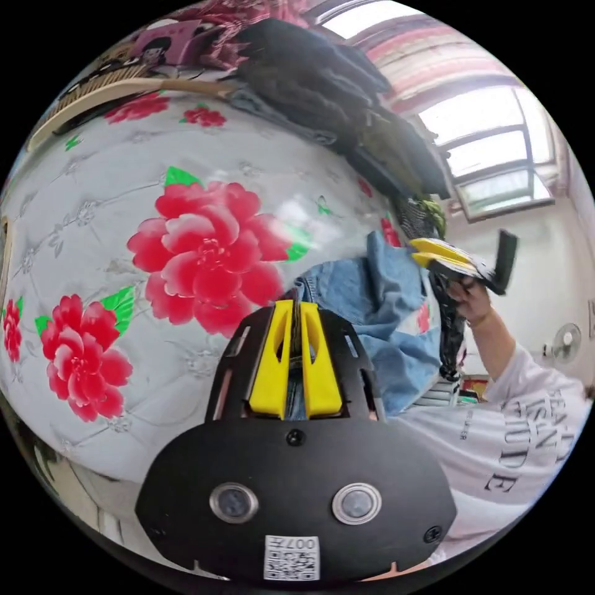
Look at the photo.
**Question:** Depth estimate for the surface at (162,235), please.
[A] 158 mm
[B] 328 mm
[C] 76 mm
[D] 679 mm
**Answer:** A

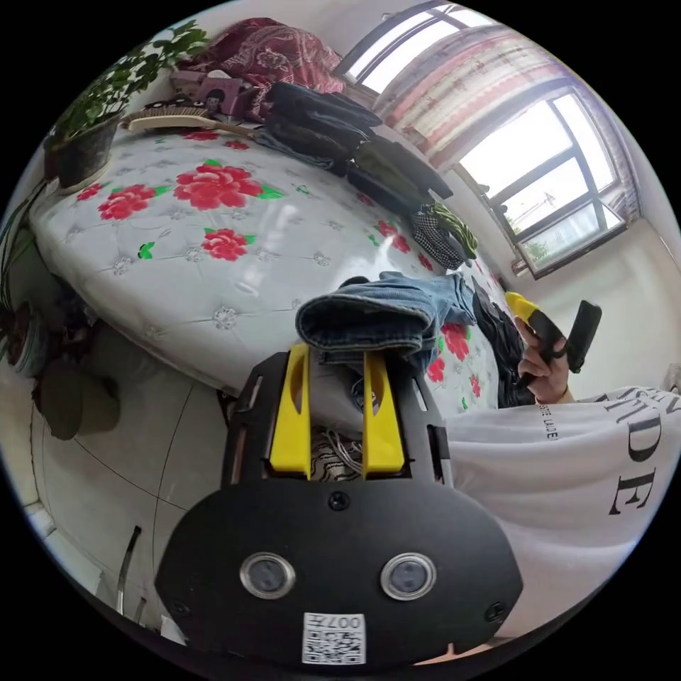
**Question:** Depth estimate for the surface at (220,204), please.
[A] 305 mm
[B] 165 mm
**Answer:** A

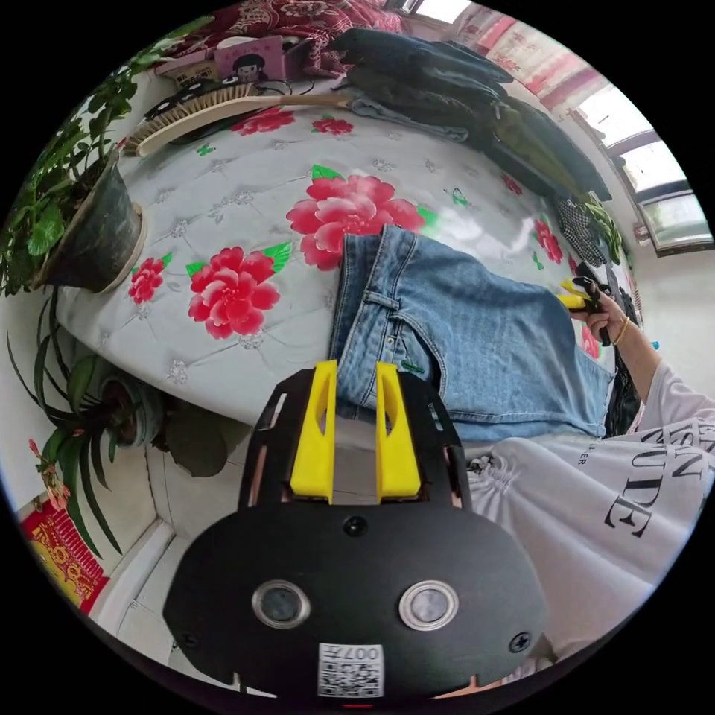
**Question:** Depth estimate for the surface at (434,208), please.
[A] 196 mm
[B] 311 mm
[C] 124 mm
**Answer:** B

